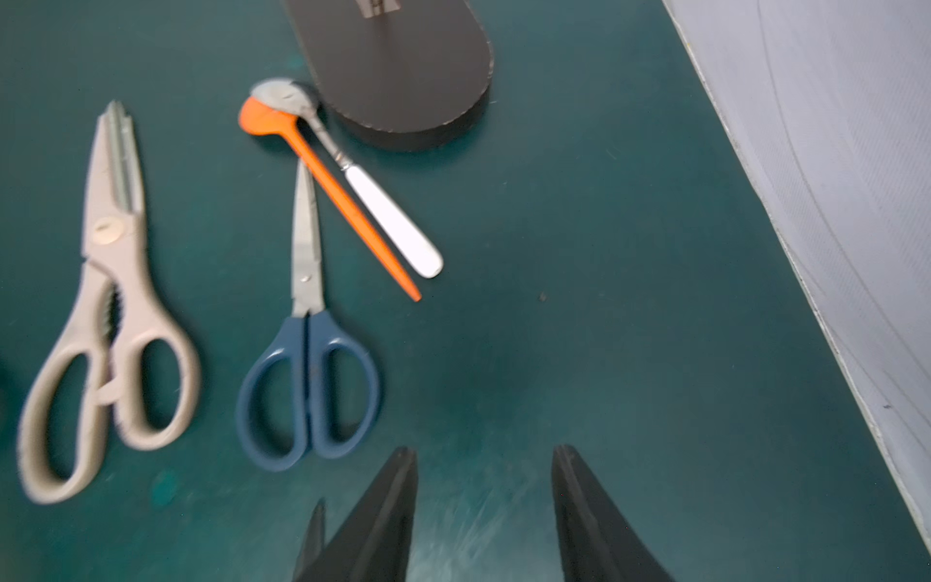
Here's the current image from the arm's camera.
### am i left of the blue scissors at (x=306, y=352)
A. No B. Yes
A

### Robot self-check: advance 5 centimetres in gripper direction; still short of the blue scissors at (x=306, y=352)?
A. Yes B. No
A

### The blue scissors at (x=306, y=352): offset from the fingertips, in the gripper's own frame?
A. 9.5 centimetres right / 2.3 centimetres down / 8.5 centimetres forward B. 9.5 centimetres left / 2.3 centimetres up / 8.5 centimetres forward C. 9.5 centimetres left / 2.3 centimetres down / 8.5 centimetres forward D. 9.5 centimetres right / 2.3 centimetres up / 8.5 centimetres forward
C

